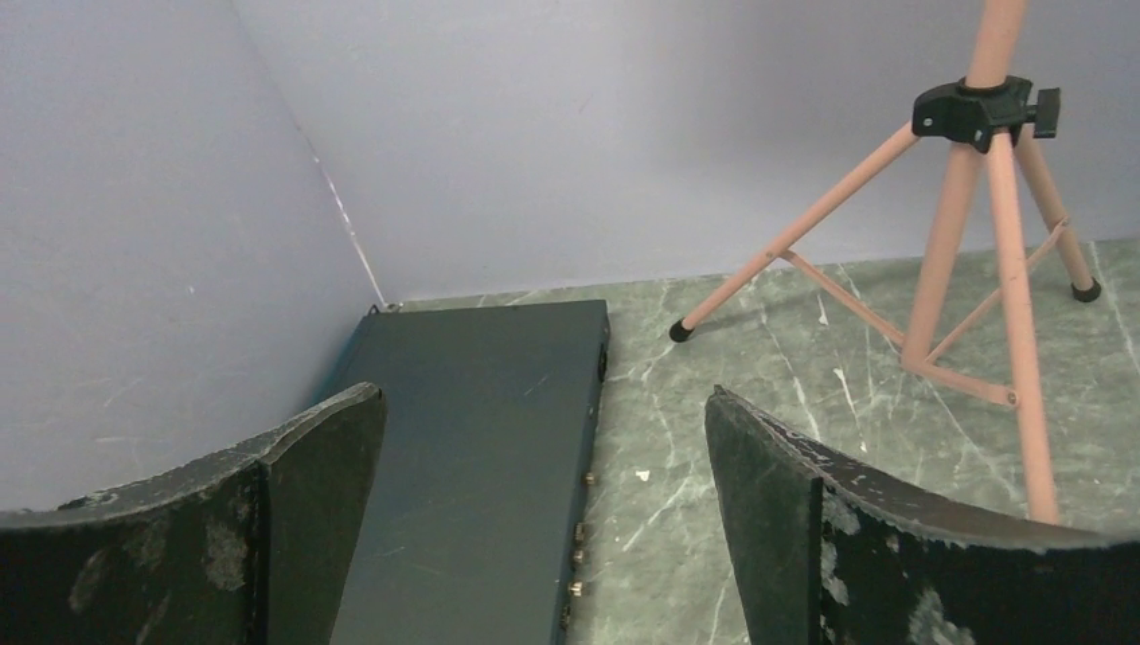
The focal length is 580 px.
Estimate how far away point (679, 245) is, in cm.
67.0
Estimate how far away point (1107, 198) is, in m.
0.568
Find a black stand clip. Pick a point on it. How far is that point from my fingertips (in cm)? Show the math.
Where the fingertips would meet: at (544, 394), depth: about 14.9 cm
Black stand clip: at (963, 113), depth: about 33.2 cm
Forward = object depth - fingertip depth = 33.2 - 14.9 = 18.3 cm
Right of the fingertips: about 23.4 cm
Down from the fingertips: about -14.0 cm
Distance = sqrt(forward^2 + right^2 + down^2) = sqrt(18.3^2 + 23.4^2 + (-14.0)^2) = 32.8 cm
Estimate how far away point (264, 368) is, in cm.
55.8
